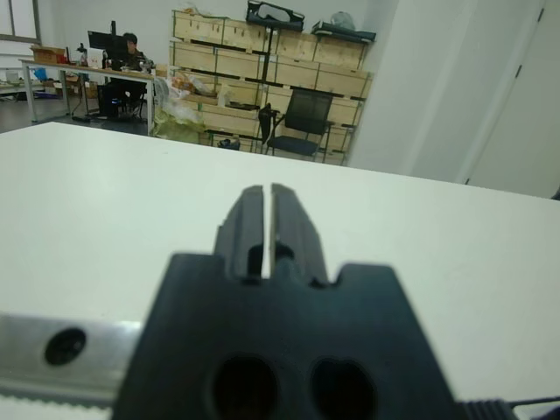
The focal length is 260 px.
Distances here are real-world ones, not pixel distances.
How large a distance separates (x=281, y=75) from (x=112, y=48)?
5.964ft

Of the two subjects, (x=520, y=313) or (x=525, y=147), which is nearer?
(x=520, y=313)

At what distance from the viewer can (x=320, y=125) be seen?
2649 mm

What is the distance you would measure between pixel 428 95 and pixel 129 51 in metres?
2.974

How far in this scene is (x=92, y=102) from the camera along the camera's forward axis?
3230mm

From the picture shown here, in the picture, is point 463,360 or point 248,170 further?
point 248,170

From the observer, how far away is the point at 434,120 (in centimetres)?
214.4

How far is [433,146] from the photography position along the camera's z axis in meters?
2.179

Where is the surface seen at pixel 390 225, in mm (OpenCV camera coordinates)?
(176, 19, 361)

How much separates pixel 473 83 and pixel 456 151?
1.698 ft

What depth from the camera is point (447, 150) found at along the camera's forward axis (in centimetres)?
211.1

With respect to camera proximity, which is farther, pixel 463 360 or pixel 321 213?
pixel 321 213

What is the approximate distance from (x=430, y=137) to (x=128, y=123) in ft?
10.468

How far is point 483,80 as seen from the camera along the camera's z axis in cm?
190.3

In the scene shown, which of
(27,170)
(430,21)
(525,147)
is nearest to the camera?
(27,170)

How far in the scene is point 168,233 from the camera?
26.8 centimetres

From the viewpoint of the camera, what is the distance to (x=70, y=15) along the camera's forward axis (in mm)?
2982

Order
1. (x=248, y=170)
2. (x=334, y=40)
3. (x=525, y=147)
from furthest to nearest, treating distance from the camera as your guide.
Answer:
(x=334, y=40) > (x=525, y=147) > (x=248, y=170)

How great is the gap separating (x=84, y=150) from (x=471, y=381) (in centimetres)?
58.0

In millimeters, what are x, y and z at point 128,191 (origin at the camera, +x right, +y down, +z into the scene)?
(-178, -26, 337)

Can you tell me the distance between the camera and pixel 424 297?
0.776 feet

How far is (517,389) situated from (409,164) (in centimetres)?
251.9

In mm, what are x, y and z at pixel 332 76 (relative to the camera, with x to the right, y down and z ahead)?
(727, -1435, 2743)
